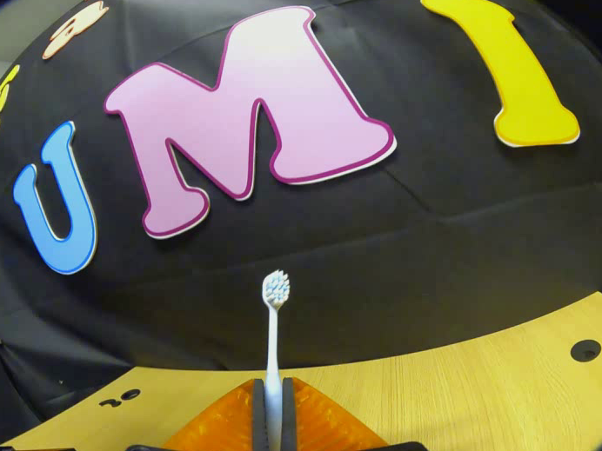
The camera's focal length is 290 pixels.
1. What is the direct line distance between point <109, 418> and point <275, 129>?
A. 31.7 centimetres B. 15.0 centimetres C. 67.1 centimetres D. 142.1 centimetres
C
2. How far does the camera sit from point <127, 127>?
A. 34.3 centimetres B. 64.7 centimetres C. 18.2 centimetres
A
3. How far back from the lens is point <148, 440>?
A. 6.4 centimetres B. 13.1 centimetres C. 3.1 centimetres D. 26.9 centimetres
D
4. Say whether point <179, 263> sits closer to the lens than point <275, 129> does.
A. Yes B. No
B
5. How far from point <148, 440> is point <105, 377>?
A. 44.3 centimetres B. 25.0 centimetres
A
6. Which of point <105, 377> or point <168, 312> is the shorter distance from the camera?
A. point <168, 312> B. point <105, 377>
A
7. How far does point <109, 418> lie from the point of view of this shot?
A. 33.2 centimetres B. 70.9 centimetres C. 15.6 centimetres
A
